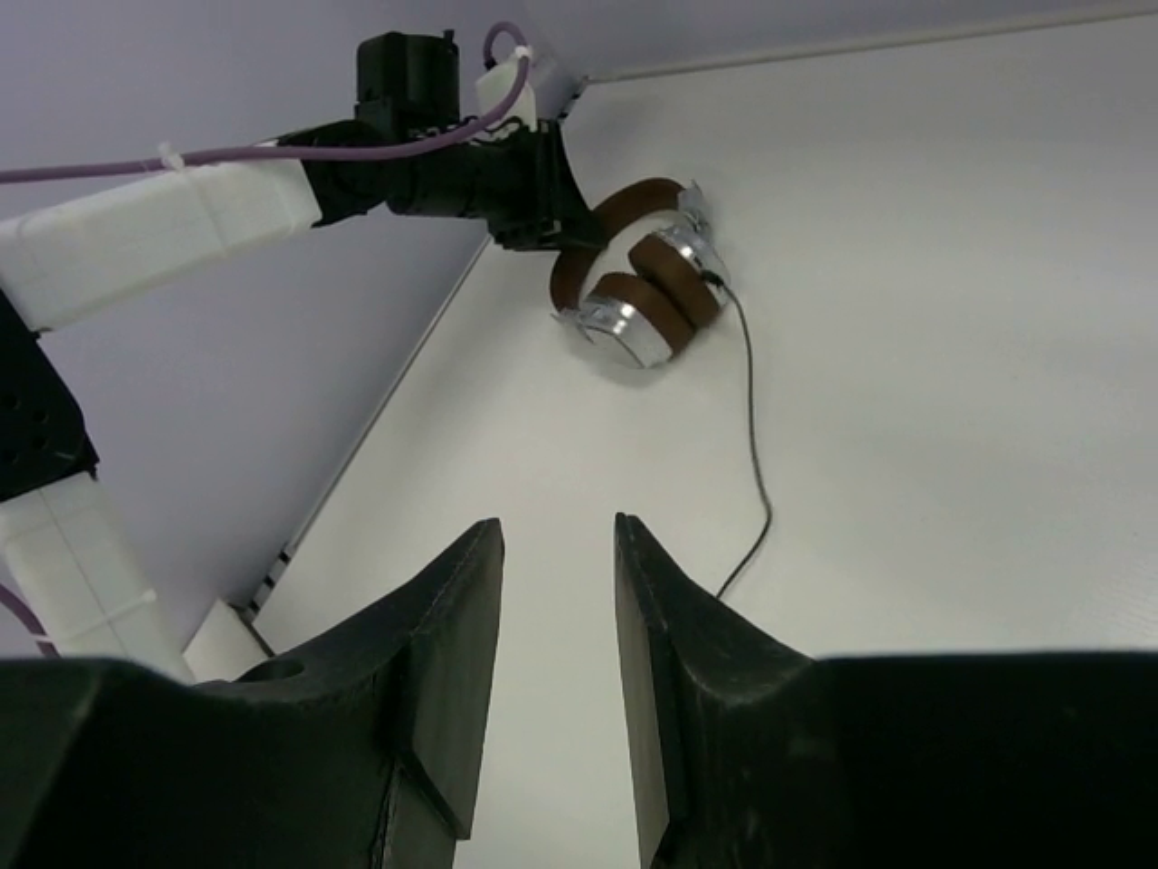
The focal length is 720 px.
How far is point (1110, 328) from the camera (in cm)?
38.2
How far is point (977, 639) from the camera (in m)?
0.350
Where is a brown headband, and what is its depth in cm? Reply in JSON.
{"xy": [654, 194], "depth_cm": 63.1}
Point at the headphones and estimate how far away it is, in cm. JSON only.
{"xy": [645, 315], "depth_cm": 51.1}
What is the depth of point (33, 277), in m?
0.351
